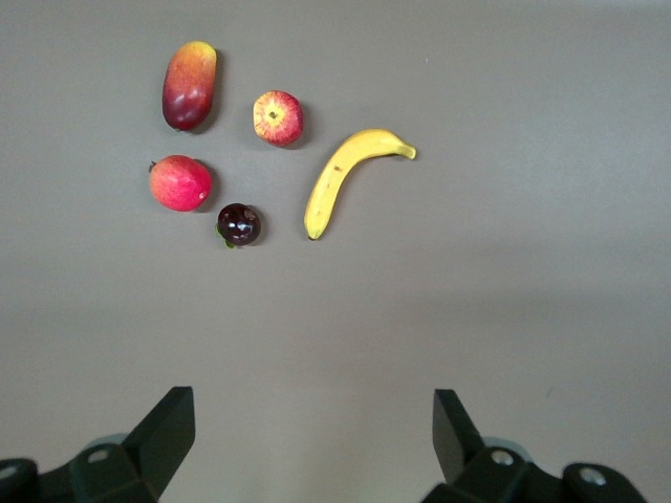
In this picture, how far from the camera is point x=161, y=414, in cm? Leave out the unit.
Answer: 12.7
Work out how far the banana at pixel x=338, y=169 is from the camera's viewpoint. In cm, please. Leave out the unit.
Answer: 55.5
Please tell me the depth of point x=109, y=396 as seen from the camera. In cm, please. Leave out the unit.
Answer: 66.0
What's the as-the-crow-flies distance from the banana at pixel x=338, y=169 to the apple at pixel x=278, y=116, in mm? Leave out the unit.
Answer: 103
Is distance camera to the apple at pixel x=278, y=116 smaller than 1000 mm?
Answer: yes
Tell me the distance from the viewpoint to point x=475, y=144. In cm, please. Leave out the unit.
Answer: 57.9
